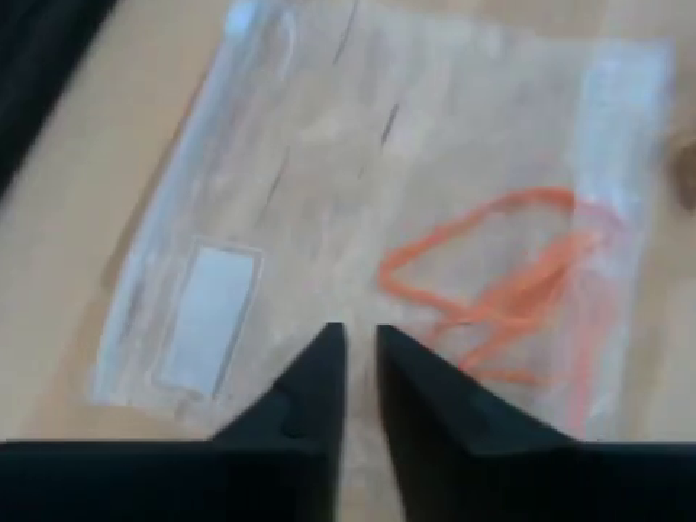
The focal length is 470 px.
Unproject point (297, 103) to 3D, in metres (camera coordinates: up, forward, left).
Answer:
(0.057, 0.171, 0.019)

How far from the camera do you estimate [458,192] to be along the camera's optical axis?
0.158m

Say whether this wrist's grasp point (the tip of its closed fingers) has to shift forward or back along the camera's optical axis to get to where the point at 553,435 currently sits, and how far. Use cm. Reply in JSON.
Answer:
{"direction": "back", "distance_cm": 4.9}

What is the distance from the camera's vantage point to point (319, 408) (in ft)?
0.215

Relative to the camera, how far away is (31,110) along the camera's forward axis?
0.562ft

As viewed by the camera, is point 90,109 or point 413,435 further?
point 90,109

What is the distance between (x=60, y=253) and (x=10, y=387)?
0.048 m

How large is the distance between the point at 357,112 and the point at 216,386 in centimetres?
10.5

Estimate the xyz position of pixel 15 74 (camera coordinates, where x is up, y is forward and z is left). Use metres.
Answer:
(0.069, 0.166, 0.123)

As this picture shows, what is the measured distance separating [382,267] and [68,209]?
4.59 inches

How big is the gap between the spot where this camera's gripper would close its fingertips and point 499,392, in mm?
54

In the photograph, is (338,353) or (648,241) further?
(648,241)

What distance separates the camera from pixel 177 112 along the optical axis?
0.174 metres

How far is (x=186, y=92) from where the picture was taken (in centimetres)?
17.6

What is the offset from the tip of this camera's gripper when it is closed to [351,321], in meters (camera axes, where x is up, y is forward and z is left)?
(0.001, 0.039, 0.003)

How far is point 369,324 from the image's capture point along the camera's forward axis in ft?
0.487

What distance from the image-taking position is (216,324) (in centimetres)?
15.2

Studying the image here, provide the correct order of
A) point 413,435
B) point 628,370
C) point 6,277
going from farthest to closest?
point 6,277 → point 628,370 → point 413,435

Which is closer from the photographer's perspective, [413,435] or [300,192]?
[413,435]

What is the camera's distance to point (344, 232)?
157mm

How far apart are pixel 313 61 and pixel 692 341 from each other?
15.3 centimetres

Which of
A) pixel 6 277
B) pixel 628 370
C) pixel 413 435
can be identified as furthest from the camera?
pixel 6 277

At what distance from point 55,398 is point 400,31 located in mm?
177

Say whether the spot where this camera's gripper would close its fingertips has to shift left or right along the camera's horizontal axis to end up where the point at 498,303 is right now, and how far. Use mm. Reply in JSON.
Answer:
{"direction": "right", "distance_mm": 42}

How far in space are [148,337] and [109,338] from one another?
0.014 m

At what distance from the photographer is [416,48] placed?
0.173 metres

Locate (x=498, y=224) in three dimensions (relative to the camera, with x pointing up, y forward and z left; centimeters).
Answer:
(1.2, 15.4, -4.8)
